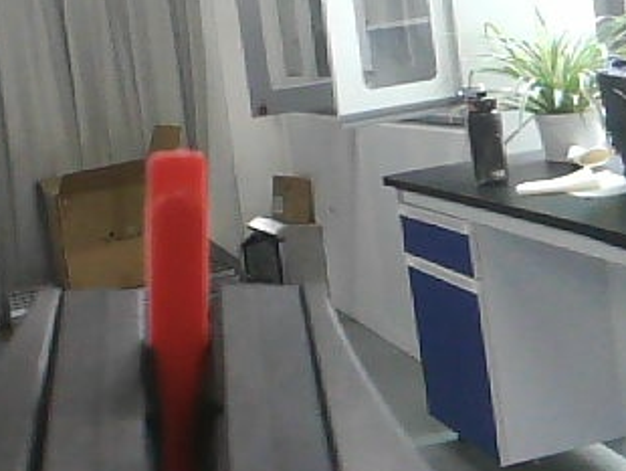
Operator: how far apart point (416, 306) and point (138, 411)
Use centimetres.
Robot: That's roughly 278.0 centimetres.
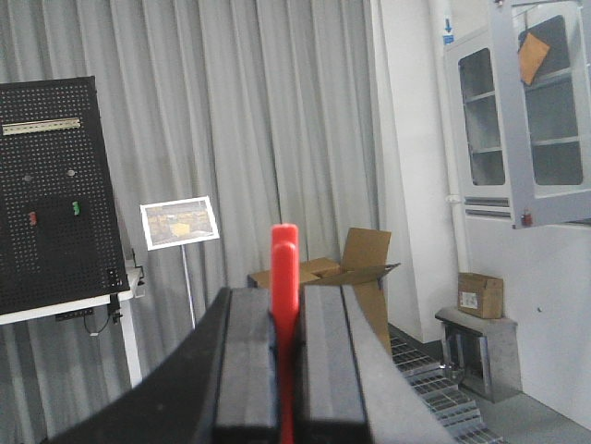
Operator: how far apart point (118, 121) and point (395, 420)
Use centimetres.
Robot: That's roughly 244.1 centimetres.
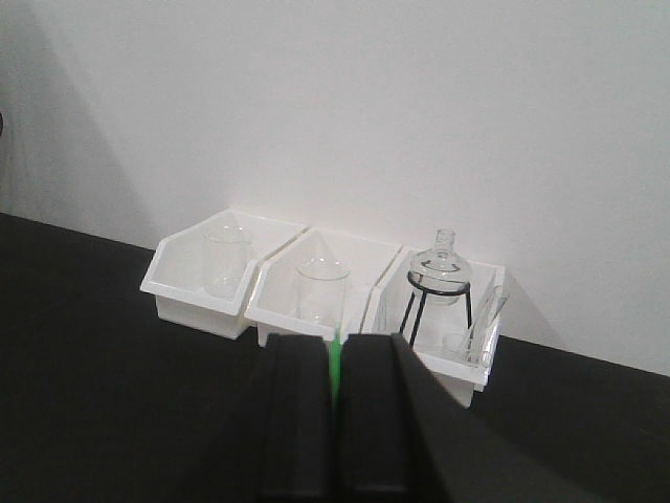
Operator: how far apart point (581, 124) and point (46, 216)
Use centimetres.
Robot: That's roughly 98.5 centimetres.
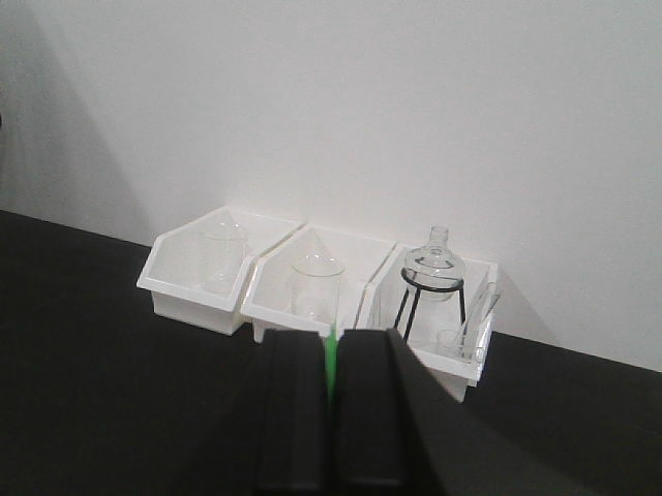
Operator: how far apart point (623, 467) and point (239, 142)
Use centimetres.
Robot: That's roughly 69.1 centimetres.
